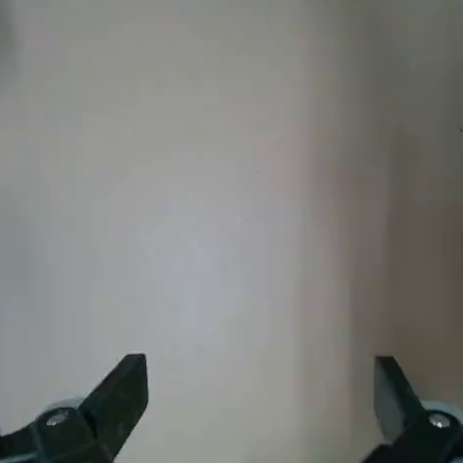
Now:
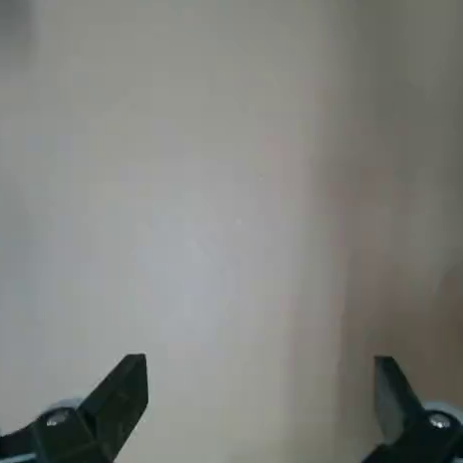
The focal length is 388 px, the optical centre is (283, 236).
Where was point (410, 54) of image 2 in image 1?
[401, 33]
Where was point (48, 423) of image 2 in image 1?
on the gripper
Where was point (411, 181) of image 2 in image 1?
[410, 164]
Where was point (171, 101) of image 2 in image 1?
[161, 98]
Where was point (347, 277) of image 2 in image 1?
[350, 265]
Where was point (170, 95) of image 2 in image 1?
[159, 92]
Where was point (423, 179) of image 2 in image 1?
[422, 161]
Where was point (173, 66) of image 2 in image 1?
[160, 63]
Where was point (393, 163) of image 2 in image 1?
[391, 147]
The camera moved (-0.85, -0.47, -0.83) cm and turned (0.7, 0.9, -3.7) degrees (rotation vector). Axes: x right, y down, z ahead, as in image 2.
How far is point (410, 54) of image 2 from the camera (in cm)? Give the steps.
Same point in image 1: (401, 33)
Lens distortion: small
With the camera's turn undone = (401, 33) rotated by (-0.7, -0.9, 3.7) degrees = (406, 48)
Disparity in y = 48 - 54 = -6 px, too small to triangulate
Depth ≈ 53.6 cm
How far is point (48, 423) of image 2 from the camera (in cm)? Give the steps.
Same point in image 1: it moves with the camera, so can't triangulate
Depth ≈ 9.4 cm
